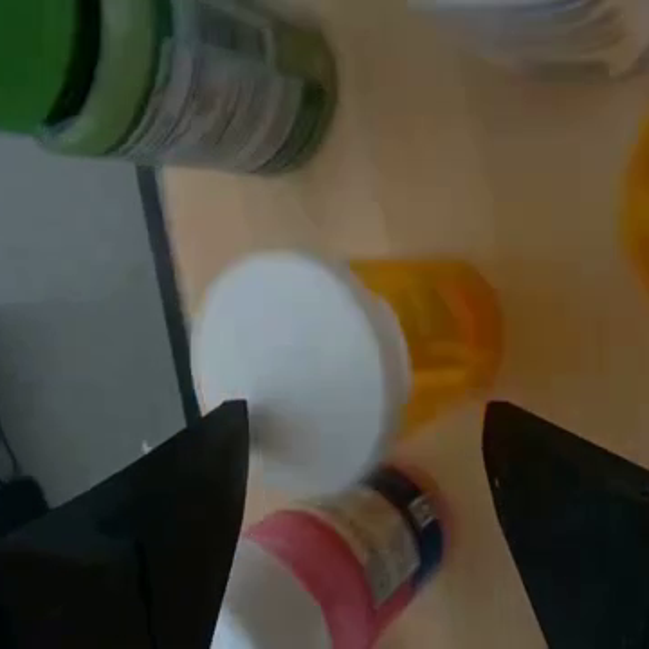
How far into the scene is the white cap near column 298, row 339, counting from the camera? A rough figure will do. -> 4 in
The white cap near column 298, row 339 right of the gripper? Write 1 for yes and 0 for no. -> 0
